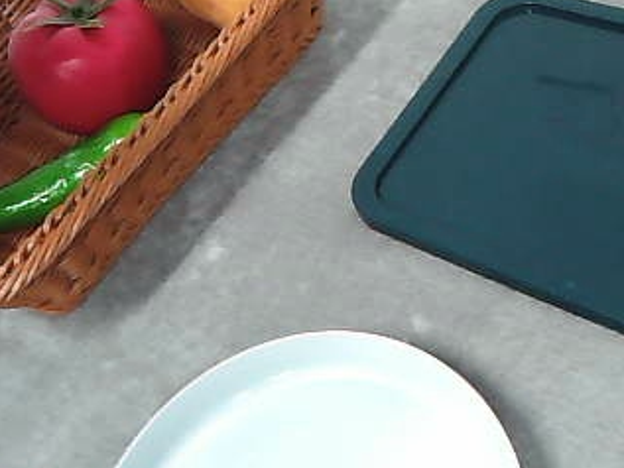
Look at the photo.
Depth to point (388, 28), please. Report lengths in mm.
512 millimeters
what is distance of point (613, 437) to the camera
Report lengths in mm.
331 millimeters
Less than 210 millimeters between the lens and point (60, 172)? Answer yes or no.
no
